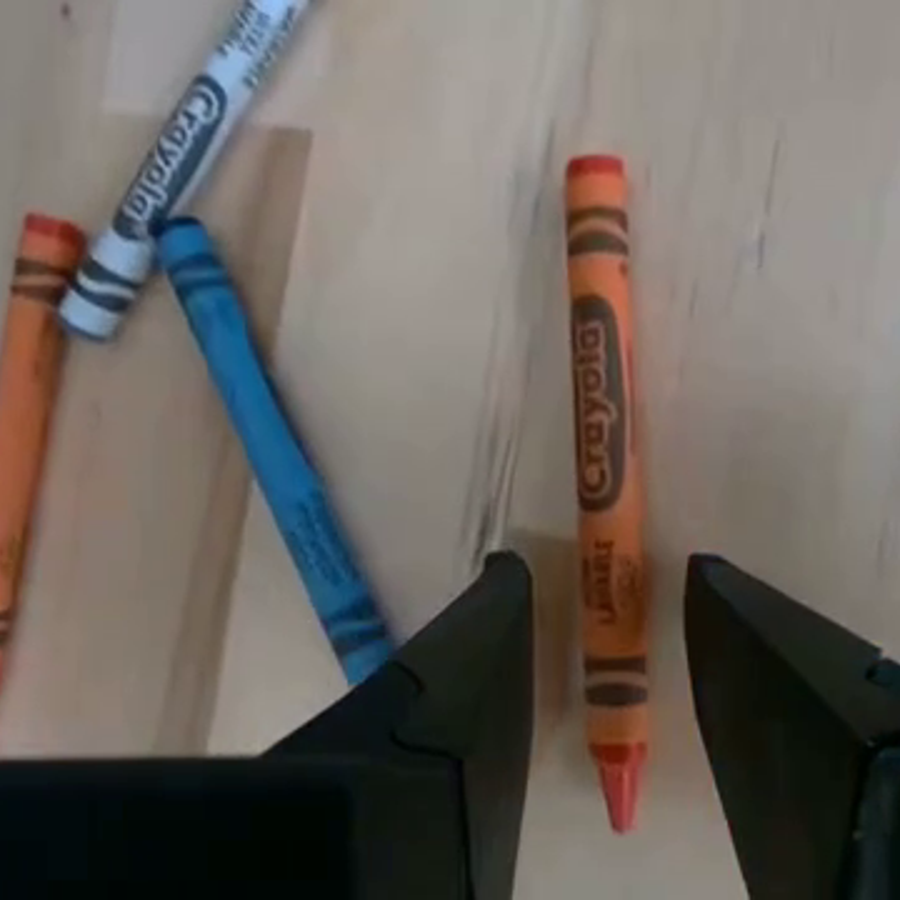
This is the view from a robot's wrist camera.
Q: If the gripper and the blue crayon at (291, 486) were listed in the camera's left-to-right order, would the blue crayon at (291, 486) come last?
(1) no
(2) yes
A: (1)
Q: If a pointer landed on the orange crayon at (53, 238) when it was meant for the blue crayon at (291, 486), which direction would correct it, left or right?
(1) right
(2) left
A: (1)
Q: With a dark bar growing down from the image's top, would the blue crayon at (291, 486) stay uncovered longer than the orange crayon at (53, 238)?
(1) no
(2) yes
A: (2)
Q: If you index the photo as a matrix with rows counted from the top, does the orange crayon at (53, 238) sit in an earlier row than the blue crayon at (291, 486)?
(1) no
(2) yes
A: (2)
